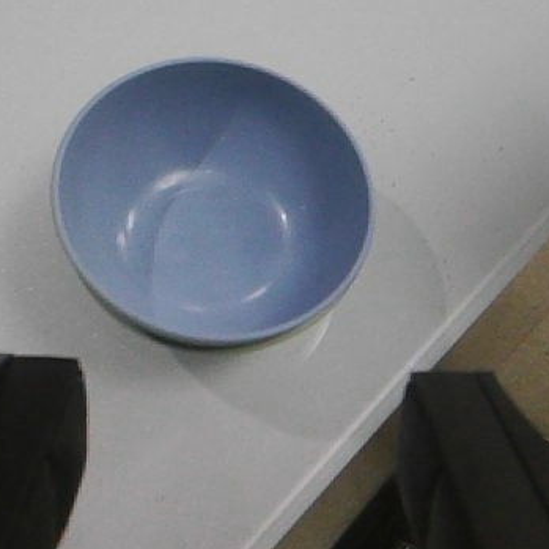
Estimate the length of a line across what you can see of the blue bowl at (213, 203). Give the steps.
Physical span ≈ 13.0 cm
Opposite edges: (54, 202), (370, 202)
Span in pixels = 370 - 54 = 316 px
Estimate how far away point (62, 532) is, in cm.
10.6
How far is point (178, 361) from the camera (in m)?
0.366
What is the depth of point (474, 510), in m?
0.083
